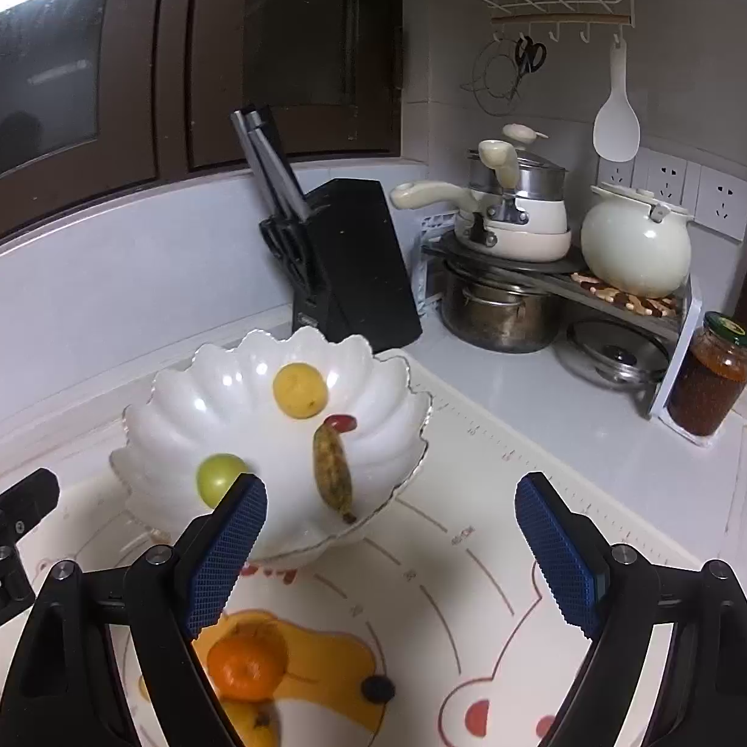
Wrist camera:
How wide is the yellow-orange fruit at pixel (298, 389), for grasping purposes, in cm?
5.8 cm.
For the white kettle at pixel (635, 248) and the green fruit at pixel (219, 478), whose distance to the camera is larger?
The white kettle.
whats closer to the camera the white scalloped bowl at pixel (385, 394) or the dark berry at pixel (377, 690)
The dark berry.
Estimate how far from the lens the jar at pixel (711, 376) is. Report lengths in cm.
32.4 cm.
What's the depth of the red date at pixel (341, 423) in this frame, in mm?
364 mm.
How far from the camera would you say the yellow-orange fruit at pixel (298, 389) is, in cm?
36.2 cm.
